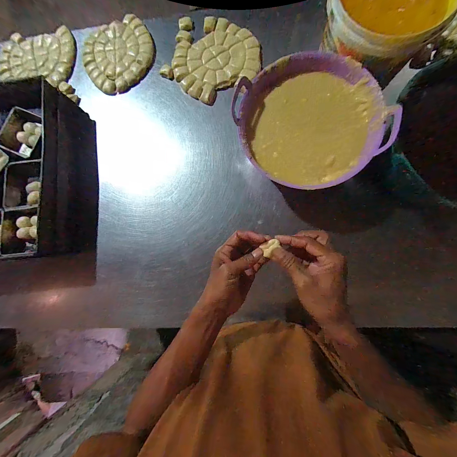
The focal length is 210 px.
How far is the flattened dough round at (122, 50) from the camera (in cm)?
59.5
